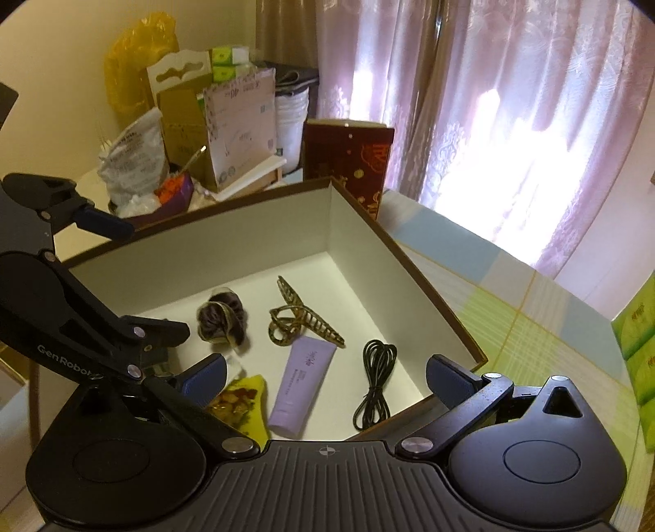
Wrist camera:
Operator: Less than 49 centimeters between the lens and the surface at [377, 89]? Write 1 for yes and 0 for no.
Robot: 0
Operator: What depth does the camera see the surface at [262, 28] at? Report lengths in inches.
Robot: 48.6 inches
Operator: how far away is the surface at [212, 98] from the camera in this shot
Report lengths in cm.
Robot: 81.6 centimeters
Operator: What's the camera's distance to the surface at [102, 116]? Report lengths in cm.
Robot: 100.5 centimeters
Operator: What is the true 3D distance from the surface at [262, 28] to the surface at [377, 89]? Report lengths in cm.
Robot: 80.8 centimeters
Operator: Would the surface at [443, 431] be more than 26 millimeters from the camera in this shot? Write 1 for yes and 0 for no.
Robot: 1
